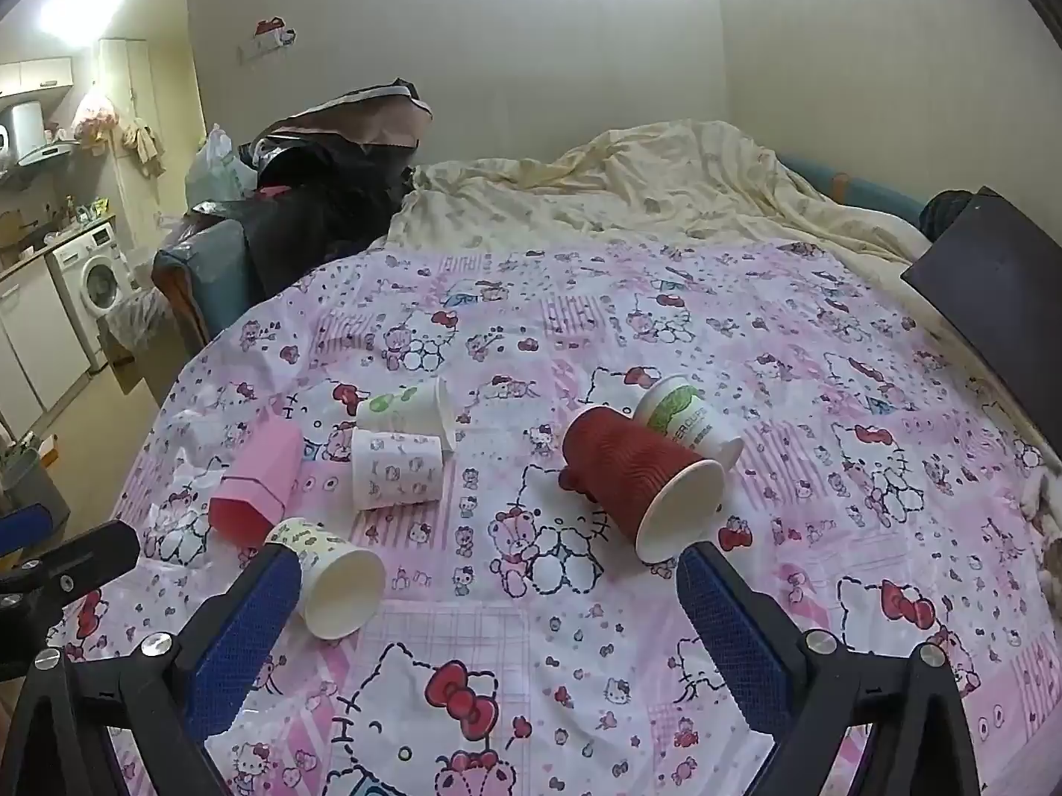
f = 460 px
Input: Pushing the small white cup at (x=342, y=588) from its right side in the image, would it travel toward the edge or the middle of the photo?
Output: the edge
Input: Assuming the lens faces south, is the red cup at (x=661, y=493) west or east of the small white cup at (x=342, y=588)?
Output: west
